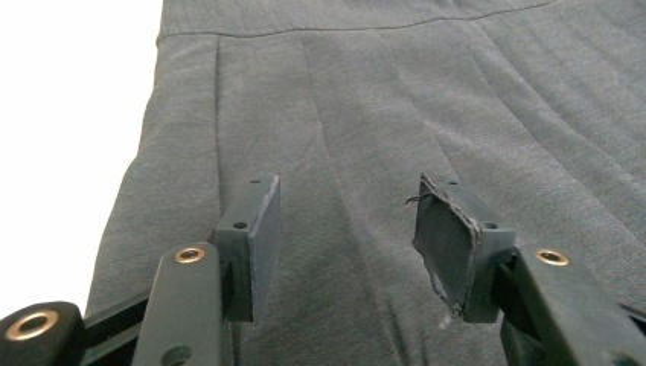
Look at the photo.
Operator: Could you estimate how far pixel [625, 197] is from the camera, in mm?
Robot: 175
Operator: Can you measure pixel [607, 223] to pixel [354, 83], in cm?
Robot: 15.3
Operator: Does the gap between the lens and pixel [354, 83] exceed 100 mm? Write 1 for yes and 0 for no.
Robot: 1
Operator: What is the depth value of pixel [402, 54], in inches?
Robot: 8.7
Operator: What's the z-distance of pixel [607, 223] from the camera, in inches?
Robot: 6.5
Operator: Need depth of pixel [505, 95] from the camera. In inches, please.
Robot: 8.3
